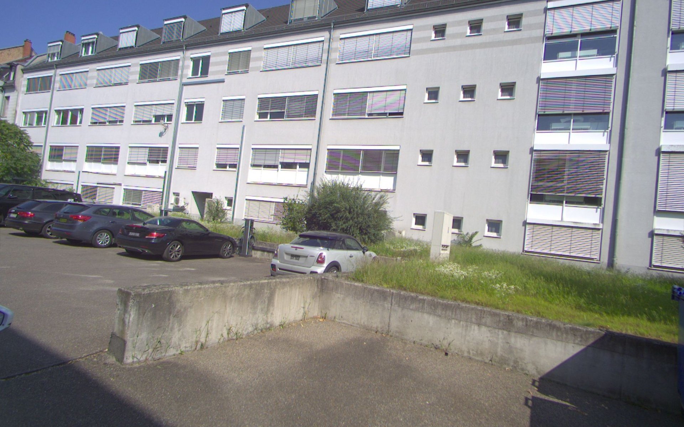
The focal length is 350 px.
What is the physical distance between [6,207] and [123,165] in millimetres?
12233

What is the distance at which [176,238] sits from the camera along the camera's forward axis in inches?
423

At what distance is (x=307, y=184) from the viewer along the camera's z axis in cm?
2009

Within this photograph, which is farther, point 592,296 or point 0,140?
point 0,140

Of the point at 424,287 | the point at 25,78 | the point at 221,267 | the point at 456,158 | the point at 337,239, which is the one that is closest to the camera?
the point at 424,287

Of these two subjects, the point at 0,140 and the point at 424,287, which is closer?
the point at 424,287

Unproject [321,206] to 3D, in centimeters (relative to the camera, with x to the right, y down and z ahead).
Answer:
(-85, -63, 1383)

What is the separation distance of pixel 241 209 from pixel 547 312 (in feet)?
63.2

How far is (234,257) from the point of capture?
13.3 metres

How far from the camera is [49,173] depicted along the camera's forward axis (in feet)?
99.8

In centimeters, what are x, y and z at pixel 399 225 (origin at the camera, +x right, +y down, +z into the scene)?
(282, 11, 1761)

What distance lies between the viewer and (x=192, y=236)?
36.5 feet

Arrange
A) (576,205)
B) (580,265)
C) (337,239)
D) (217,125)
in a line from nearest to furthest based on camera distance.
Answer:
(337,239) < (580,265) < (576,205) < (217,125)

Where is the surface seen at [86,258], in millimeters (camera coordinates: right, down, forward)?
(-6860, 901, 9393)

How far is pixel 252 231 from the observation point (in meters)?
14.2

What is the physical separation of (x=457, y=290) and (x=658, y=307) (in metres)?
3.43

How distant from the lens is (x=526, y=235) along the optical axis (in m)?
15.3

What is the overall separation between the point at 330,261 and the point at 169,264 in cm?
501

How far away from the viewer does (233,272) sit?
385 inches

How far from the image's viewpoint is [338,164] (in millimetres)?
22389

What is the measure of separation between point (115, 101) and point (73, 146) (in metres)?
5.89

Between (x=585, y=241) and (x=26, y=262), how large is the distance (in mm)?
18258

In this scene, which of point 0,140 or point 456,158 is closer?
point 456,158
